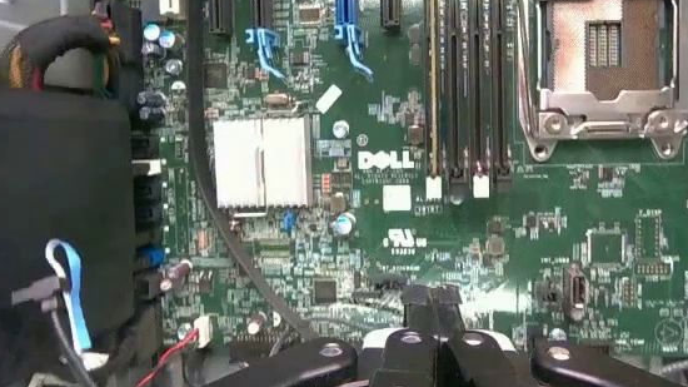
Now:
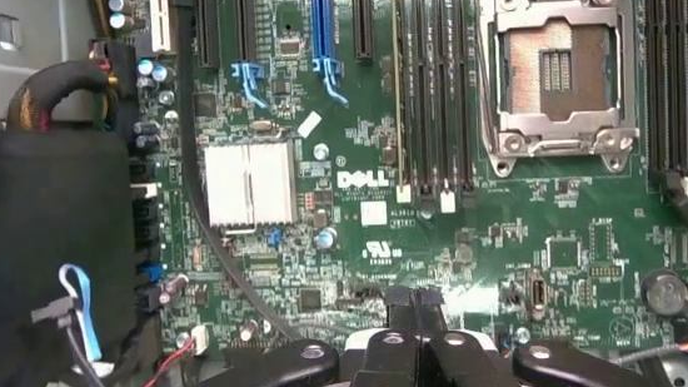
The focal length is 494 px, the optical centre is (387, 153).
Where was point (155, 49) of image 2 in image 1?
[163, 12]
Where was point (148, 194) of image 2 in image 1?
[151, 171]
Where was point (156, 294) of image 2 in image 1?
[157, 281]
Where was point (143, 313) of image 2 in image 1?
[142, 301]
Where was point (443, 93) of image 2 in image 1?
[477, 67]
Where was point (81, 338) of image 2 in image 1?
[69, 325]
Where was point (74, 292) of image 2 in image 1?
[62, 272]
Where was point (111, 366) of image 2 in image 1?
[105, 357]
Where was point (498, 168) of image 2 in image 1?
[536, 151]
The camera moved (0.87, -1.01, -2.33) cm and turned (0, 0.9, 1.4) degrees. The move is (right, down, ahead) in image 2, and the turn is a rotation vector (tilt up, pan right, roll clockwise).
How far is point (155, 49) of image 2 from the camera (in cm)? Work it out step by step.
Same point in image 1: (163, 12)
Lens distortion: small
Corrected for the turn = (163, 12) rotated by (0, -0.9, -1.4) degrees = (150, 17)
Shift in y = 17 − 49 = -32 px
Pixels from centre = 17 − 153 = -136 px
Depth = (focal length × move down − pixels from centre × move ahead) / shift = (494 × (-1.01) − (-136) × (-2.33)) / (-32) = (-498.94 − 316.88) / (-32) = -815.82 / (-32) = 25.5 cm
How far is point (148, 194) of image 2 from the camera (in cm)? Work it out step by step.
Same point in image 1: (151, 171)
Lens distortion: small
Corrected for the turn = (151, 171) rotated by (0, -0.9, -1.4) degrees = (142, 177)
Shift in y = 177 − 194 = -17 px
Pixels from centre = 177 − 153 = 24 px
Depth = (focal length × move down − pixels from centre × move ahead) / shift = (494 × (-1.01) − 24 × (-2.33)) / (-17) = (-498.94 − (-55.92)) / (-17) = -443.02 / (-17) = 26.1 cm
